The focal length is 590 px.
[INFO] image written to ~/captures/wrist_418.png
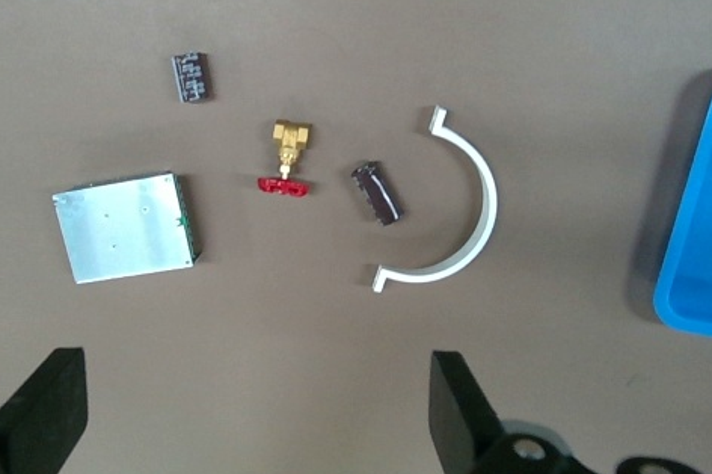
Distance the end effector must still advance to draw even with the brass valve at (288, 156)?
16.6 inches
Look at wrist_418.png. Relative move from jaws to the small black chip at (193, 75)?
Left by 3.5 inches, up by 4.3 inches, forward by 16.7 inches
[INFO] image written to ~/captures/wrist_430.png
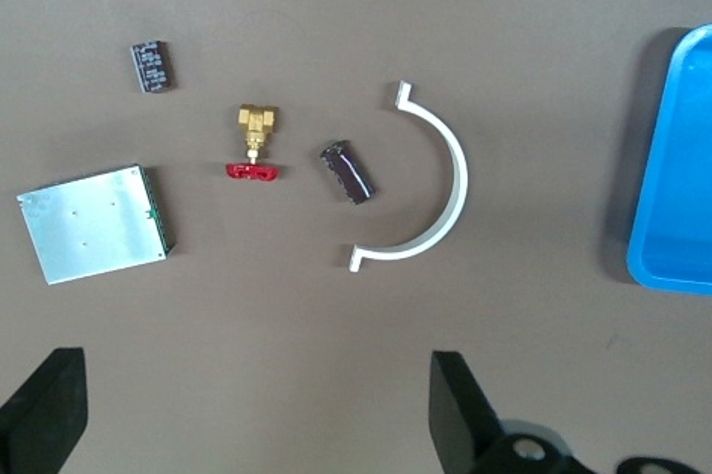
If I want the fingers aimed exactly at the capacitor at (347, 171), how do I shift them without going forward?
Right by 2.4 inches, up by 0.6 inches
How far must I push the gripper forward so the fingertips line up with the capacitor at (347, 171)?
16.5 inches
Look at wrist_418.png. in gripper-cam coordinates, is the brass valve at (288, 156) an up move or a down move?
Up
